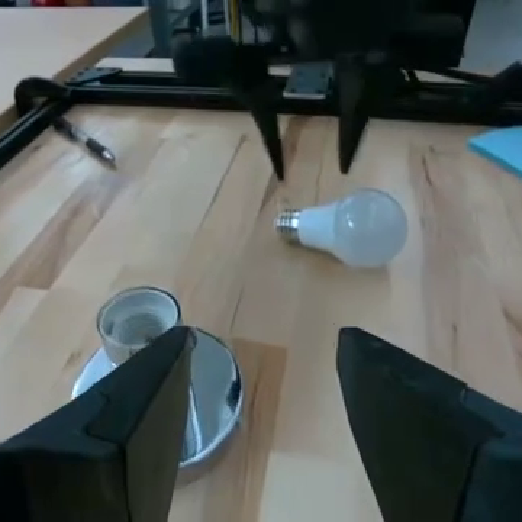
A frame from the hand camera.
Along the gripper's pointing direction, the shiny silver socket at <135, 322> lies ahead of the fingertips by 10.3 cm.
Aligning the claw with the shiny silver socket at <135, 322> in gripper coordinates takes 5.2 cm to the left and 4.6 cm down.
